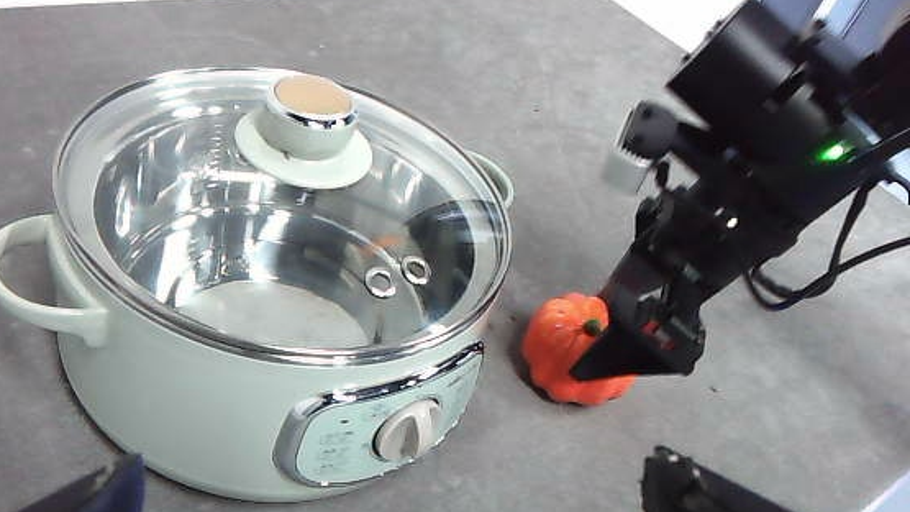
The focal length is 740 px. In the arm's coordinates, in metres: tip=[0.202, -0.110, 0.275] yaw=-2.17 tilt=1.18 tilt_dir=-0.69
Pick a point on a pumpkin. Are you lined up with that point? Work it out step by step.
Pumpkin: at (569, 322)
Going straight down, the gripper lands: below the picture
Offset right in the picture ~ 0.165 m
Offset up in the picture ~ 0.292 m
Picture right, in the arm's axes = (cos(yaw), sin(yaw)) = (cos(-2.17), sin(-2.17)) = (-0.564, -0.826)
Picture up, in the arm's axes = (-sin(yaw), cos(yaw)) = (0.826, -0.564)
Move = offset right * picture right + offset up * picture up = 0.165 * (-0.564, -0.826) + 0.292 * (0.826, -0.564) = (0.148, -0.301) m
Target = tip + move = (0.202, -0.110) + (0.148, -0.301) = (0.350, -0.411) m
Distance to move = sqrt(0.148**2 + (-0.301)**2) = 0.335 m
Lined up (within 0.02 m)? 0.335 >= 0.02, so no
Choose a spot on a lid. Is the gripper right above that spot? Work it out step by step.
Lid: at (277, 215)
Going straight down, the gripper lands: below the picture
Offset right in the picture ~ -0.041 m
Offset up in the picture ~ 0.334 m
Picture right, in the arm's axes = (cos(yaw), sin(yaw)) = (cos(-2.17), sin(-2.17)) = (-0.564, -0.826)
Picture up, in the arm's axes = (-sin(yaw), cos(yaw)) = (0.826, -0.564)
Move = offset right * picture right + offset up * picture up = -0.041 * (-0.564, -0.826) + 0.334 * (0.826, -0.564) = (0.299, -0.155) m
Target = tip + move = (0.202, -0.110) + (0.299, -0.155) = (0.501, -0.265) m
Distance to move = sqrt(0.299**2 + (-0.155)**2) = 0.337 m
Lined up (within 0.02 m)? 0.337 >= 0.02, so no
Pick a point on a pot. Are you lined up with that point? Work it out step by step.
Pot: at (277, 253)
Going straight down, the gripper lands: below the picture
Offset right in the picture ~ -0.038 m
Offset up in the picture ~ 0.335 m
Picture right, in the arm's axes = (cos(yaw), sin(yaw)) = (cos(-2.17), sin(-2.17)) = (-0.564, -0.826)
Picture up, in the arm's axes = (-sin(yaw), cos(yaw)) = (0.826, -0.564)
Move = offset right * picture right + offset up * picture up = -0.038 * (-0.564, -0.826) + 0.335 * (0.826, -0.564) = (0.298, -0.158) m
Target = tip + move = (0.202, -0.110) + (0.298, -0.158) = (0.500, -0.268) m
Distance to move = sqrt(0.298**2 + (-0.158)**2) = 0.337 m
Lined up (within 0.02 m)? 0.337 >= 0.02, so no
